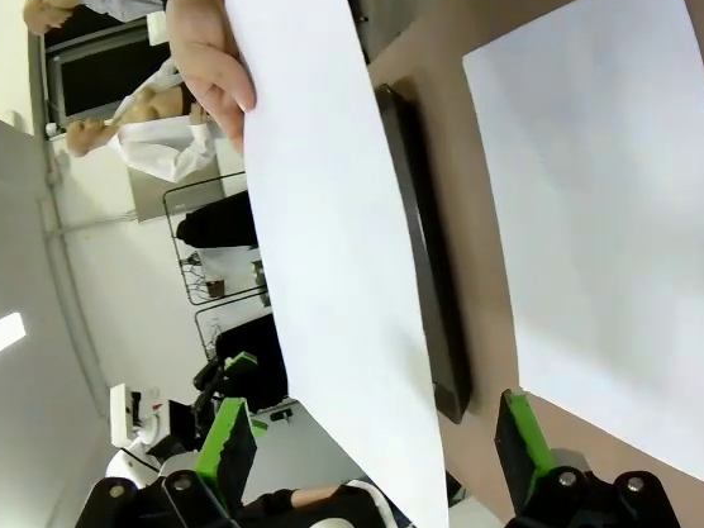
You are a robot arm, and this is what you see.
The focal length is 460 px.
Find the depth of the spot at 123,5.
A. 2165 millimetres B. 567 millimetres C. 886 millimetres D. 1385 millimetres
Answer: D
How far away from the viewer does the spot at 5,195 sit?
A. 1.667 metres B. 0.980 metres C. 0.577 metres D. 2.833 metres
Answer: D
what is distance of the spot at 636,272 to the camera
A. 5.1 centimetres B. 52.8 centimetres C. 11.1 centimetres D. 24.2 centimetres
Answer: D
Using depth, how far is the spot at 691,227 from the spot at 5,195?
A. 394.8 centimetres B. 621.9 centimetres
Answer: A
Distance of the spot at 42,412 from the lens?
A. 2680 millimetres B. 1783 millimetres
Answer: A
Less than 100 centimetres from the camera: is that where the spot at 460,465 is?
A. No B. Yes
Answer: B
